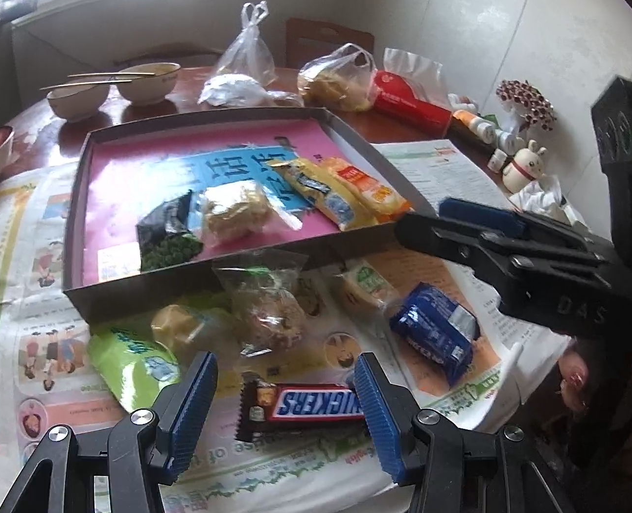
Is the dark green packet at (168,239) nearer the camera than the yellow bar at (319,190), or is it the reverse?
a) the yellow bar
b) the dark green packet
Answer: b)
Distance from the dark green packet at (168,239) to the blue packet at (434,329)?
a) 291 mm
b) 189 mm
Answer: b)
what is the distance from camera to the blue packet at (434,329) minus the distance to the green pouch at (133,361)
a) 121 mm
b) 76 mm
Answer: b)
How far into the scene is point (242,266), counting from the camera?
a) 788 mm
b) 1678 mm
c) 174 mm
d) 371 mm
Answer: c)
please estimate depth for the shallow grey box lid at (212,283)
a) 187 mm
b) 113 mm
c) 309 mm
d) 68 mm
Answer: a)
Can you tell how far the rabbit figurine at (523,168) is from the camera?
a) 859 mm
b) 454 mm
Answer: b)
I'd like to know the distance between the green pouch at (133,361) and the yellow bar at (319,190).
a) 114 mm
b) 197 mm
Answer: b)
